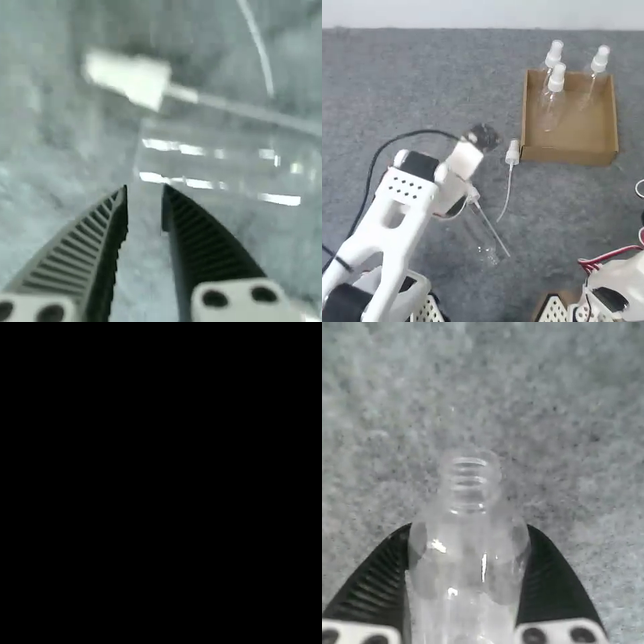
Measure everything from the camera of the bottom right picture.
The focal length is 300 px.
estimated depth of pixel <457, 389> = 0.110 m
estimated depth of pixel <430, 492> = 0.123 m
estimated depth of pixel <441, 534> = 0.118 m
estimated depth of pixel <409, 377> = 0.109 m
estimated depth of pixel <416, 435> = 0.117 m
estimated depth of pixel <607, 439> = 0.118 m
